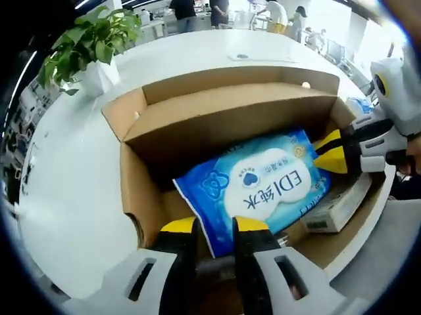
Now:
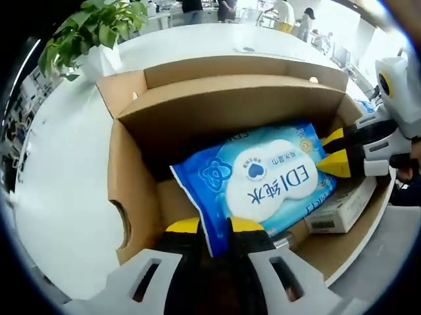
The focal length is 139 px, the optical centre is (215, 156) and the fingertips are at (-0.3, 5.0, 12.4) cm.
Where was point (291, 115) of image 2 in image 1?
[284, 123]
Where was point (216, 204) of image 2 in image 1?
[216, 210]
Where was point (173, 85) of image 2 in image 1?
[172, 101]
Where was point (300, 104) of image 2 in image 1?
[292, 113]
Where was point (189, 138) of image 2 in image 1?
[189, 152]
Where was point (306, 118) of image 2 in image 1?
[299, 124]
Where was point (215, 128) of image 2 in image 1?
[212, 143]
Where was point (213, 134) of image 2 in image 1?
[210, 147]
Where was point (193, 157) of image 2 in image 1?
[193, 170]
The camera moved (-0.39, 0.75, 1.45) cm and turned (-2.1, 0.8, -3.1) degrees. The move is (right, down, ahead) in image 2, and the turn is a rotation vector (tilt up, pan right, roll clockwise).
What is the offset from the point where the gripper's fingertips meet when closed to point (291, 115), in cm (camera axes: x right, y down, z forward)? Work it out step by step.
Match in image 1: (284, 123)
Lens distortion: too large to triangulate
Depth ≈ 14.4 cm
Right of the camera ≈ 9.1 cm
Down from the camera ≈ -4.9 cm
From the fingertips = (right, down, depth) - fingertips = (9.1, -4.9, 14.4) - (-0.3, 5.0, 12.4) = (9.4, -9.9, 2.0) cm
Between the fingers? no
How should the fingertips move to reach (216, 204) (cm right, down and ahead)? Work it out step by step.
Match in image 1: (216, 210)
Lens distortion: small
Corrected for the turn = (216, 210) rotated by (2.1, -0.8, 3.1) degrees = (211, 204)
Shift in x = 211 - 216 = -5 px, too small to triangulate
Depth ≈ 11.9 cm
Right of the camera ≈ 0.1 cm
Down from the camera ≈ 4.3 cm
From the fingertips = (right, down, depth) - fingertips = (0.1, 4.3, 11.9) - (-0.3, 5.0, 12.4) = (0.4, -0.7, -0.5) cm
Between the fingers? yes
